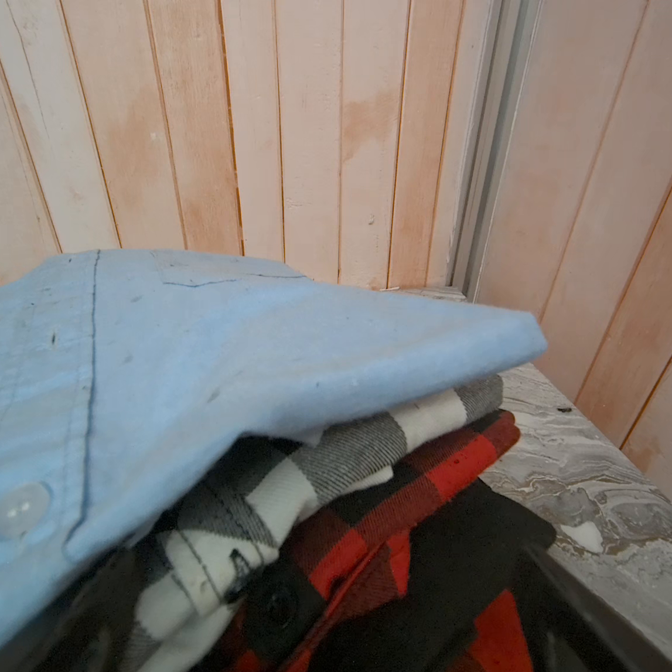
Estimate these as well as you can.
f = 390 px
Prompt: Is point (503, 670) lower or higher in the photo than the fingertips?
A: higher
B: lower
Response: B

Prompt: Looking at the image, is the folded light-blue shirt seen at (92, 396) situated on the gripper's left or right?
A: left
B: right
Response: A

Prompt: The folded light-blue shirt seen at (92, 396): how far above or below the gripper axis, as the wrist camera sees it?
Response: Up by 1.9 cm.

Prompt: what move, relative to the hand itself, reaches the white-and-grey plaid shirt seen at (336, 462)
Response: Right by 0.2 cm; up by 0.2 cm; forward by 3.3 cm.

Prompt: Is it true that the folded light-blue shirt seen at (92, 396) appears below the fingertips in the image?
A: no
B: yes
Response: A

